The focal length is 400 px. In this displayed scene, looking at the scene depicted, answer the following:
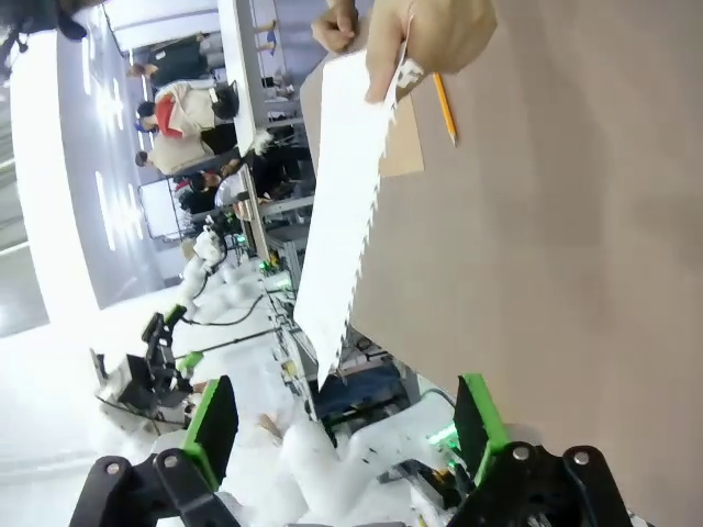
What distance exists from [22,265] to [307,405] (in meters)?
3.744

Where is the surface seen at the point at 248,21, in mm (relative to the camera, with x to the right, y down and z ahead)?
(-503, -1228, 1618)

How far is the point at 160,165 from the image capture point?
147.83 inches

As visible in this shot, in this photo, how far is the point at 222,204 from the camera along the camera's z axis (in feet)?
7.930

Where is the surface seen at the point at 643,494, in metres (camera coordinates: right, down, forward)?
(0.270, 0.205, 0.259)

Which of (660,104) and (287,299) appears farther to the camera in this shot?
(287,299)

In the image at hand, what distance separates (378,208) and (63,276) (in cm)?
436.4

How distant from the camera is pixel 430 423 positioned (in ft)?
2.820

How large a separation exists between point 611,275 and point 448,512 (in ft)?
3.017

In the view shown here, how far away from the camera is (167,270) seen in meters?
5.683

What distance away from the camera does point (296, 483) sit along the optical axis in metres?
0.817

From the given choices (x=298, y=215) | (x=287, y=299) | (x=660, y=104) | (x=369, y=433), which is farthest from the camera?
(x=298, y=215)

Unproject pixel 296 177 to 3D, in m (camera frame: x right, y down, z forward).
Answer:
(-0.523, -0.899, 3.590)

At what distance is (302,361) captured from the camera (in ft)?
8.670

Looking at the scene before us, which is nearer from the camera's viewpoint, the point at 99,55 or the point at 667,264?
the point at 667,264

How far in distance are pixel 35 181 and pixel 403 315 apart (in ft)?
14.626

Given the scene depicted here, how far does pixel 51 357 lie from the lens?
3463 mm

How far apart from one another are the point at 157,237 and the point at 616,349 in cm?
620.4

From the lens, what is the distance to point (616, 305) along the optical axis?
274 mm

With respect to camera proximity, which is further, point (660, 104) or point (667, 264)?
point (667, 264)

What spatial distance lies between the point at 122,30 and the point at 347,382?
595.5 centimetres

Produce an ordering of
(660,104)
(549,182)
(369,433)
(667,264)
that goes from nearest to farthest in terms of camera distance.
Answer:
1. (660,104)
2. (667,264)
3. (549,182)
4. (369,433)

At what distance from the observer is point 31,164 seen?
3171 millimetres
